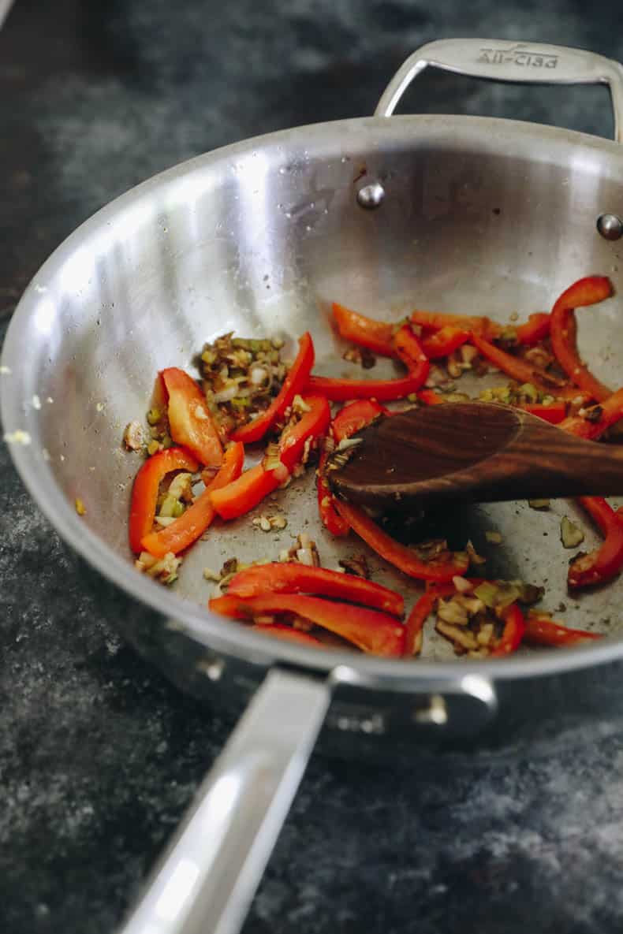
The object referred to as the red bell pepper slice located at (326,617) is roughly 8.0 centimetres long.
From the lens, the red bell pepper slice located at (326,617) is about 61.2 centimetres away.
